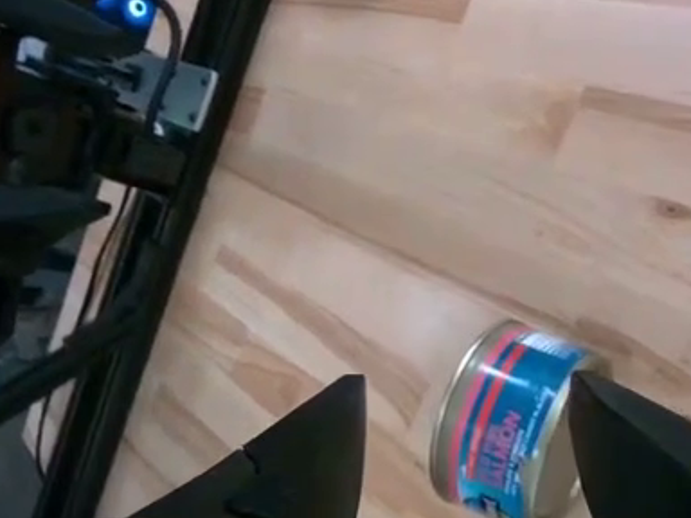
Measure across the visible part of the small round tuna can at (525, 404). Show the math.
Physical size ≈ 7.5 cm
Edges: (484, 514), (551, 335)
Size in pixels = √((551 − 484)² + (514 − 335)²) = 191 px
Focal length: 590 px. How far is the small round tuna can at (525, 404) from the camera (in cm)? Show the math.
Depth = focal length × physical size / size in pixels = 590 × 7.5 / 191 = 23.2 cm
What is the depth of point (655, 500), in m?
0.07
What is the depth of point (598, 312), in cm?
28.3
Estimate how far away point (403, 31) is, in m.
0.38
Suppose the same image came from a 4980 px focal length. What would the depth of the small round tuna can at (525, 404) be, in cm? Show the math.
Depth = focal length × physical size / size in pixels = 4980 × 7.5 / 191 = 195.5 cm
